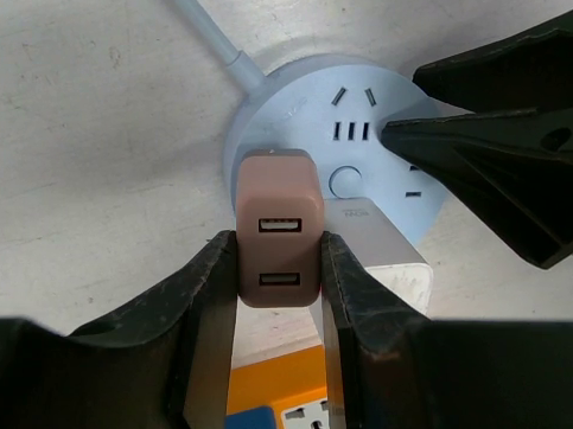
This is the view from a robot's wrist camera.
The distance from the camera to the point at [293, 232] is 5.4 inches.
The camera is separated from the point at [562, 253] by 6.2 inches.
The scene depth at the point at [399, 209] is 8.3 inches.
The depth of the point at [145, 78] is 7.7 inches.
Behind the point at [38, 26], at a greater camera distance, sits the point at [43, 212], by 1.3 inches.
From the lens, the point at [335, 94] is about 7.2 inches away.
